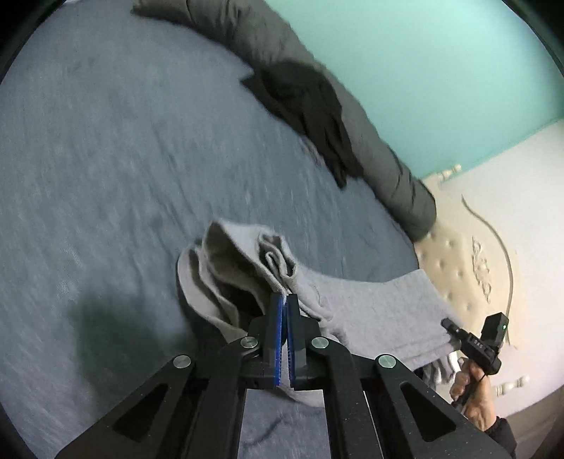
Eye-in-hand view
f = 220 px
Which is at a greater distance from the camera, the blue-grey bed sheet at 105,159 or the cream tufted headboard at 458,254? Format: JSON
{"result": "cream tufted headboard"}
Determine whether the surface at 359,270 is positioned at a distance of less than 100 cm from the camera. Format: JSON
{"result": true}
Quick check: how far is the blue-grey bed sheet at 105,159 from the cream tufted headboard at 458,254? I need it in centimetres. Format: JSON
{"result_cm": 140.7}
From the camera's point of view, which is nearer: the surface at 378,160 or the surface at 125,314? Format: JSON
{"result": "surface at 125,314"}
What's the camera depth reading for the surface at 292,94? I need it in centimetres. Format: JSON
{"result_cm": 49.8}
